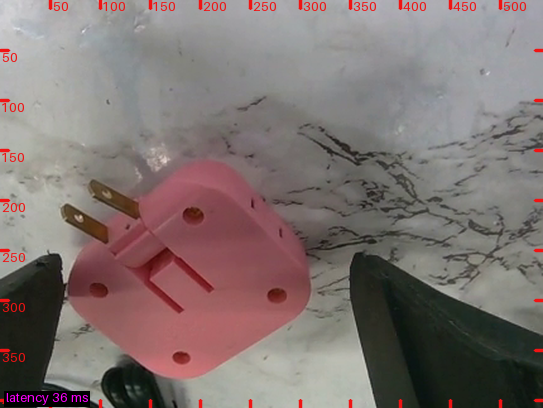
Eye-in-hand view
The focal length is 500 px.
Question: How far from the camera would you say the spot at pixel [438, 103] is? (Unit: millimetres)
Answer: 139 millimeters.

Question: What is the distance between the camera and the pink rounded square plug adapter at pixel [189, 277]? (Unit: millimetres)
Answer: 136 millimeters.

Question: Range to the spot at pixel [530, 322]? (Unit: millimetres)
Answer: 177 millimeters.

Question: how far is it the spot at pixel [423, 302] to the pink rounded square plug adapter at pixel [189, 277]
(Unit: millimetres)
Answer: 62 millimeters.

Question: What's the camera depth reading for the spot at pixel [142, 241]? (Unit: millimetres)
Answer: 130 millimeters.

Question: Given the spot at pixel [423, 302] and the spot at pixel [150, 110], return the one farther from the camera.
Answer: The spot at pixel [150, 110].

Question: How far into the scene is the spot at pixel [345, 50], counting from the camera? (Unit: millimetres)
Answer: 131 millimeters.

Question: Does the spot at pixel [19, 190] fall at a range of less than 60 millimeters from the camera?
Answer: Nope.

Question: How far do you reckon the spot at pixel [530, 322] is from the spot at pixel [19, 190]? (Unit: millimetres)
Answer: 176 millimeters.

